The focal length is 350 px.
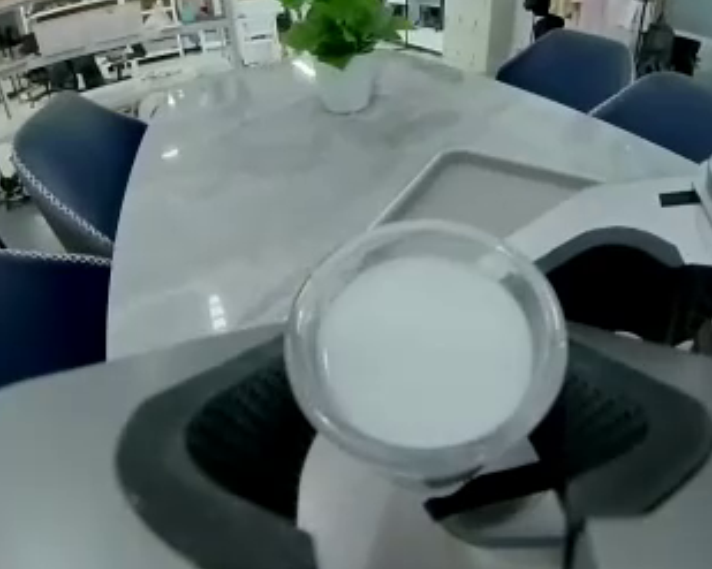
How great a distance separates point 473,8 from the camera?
3.013 meters

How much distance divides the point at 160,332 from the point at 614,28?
3.774m

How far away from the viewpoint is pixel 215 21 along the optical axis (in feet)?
6.051

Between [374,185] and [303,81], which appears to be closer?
[374,185]

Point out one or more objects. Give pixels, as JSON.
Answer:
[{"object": "translucent white plastic cup", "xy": [429, 349]}]

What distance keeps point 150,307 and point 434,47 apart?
5702 millimetres

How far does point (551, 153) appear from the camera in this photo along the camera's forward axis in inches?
15.18

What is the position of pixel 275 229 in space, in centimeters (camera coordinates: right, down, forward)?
(-7.7, -5.0, 33.4)

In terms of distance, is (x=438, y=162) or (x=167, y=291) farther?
(x=438, y=162)

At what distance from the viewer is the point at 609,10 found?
1951mm

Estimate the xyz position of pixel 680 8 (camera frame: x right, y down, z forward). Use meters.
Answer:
(2.909, -2.237, 1.578)

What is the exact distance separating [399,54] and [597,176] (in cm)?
68.8

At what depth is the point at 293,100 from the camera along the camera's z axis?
571 millimetres

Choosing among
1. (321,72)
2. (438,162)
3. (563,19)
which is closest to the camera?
(438,162)

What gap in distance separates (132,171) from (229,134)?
14.9cm

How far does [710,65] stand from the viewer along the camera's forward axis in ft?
5.605

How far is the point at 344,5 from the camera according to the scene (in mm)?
358

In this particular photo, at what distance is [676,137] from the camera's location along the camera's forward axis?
0.394 metres
